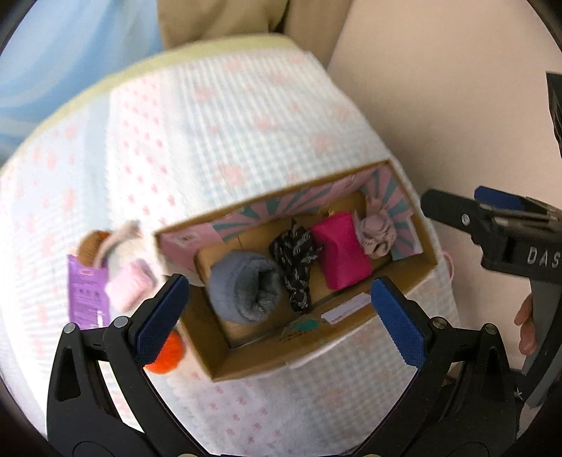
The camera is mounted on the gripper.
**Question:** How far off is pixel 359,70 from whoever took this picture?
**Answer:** Around 50 centimeters

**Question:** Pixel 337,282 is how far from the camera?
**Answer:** Around 28 centimeters

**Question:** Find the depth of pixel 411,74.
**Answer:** Around 36 centimeters

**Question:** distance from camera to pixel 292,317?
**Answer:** Around 30 centimeters

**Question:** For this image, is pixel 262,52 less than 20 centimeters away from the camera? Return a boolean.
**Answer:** False

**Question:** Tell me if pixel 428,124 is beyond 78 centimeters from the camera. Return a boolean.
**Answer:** False

